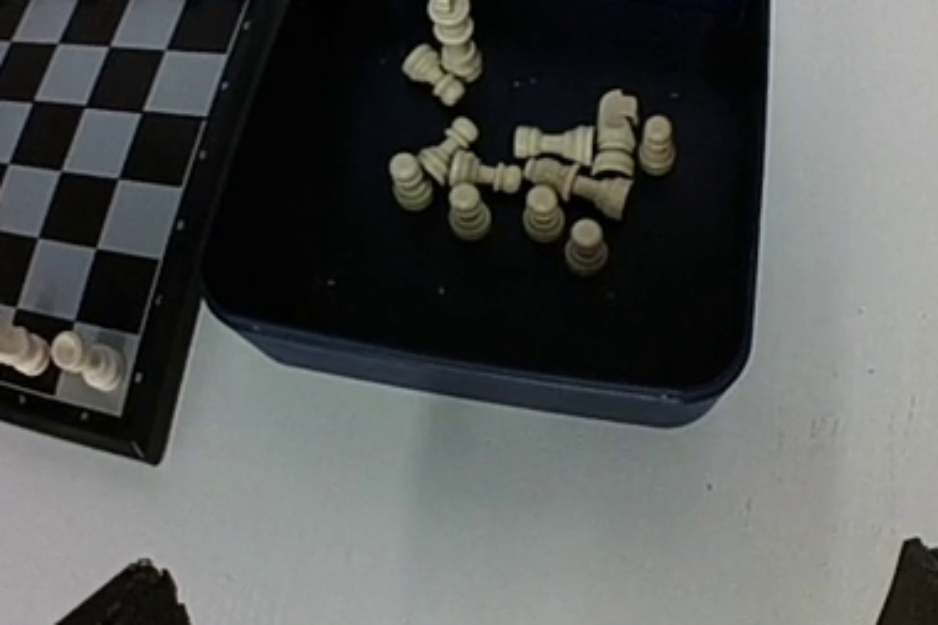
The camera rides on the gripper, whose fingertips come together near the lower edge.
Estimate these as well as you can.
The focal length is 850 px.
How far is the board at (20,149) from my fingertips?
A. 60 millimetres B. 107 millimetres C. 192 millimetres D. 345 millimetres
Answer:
D
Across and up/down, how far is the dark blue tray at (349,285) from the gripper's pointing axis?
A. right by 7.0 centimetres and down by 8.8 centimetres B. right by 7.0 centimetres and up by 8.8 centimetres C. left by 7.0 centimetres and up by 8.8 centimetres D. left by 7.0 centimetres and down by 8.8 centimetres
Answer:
D
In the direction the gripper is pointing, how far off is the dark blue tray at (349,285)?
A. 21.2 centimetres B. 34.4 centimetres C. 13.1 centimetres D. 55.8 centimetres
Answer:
A
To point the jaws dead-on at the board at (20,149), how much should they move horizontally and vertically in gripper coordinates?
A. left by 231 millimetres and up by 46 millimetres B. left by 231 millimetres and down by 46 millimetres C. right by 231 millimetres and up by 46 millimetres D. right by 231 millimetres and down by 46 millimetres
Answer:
B
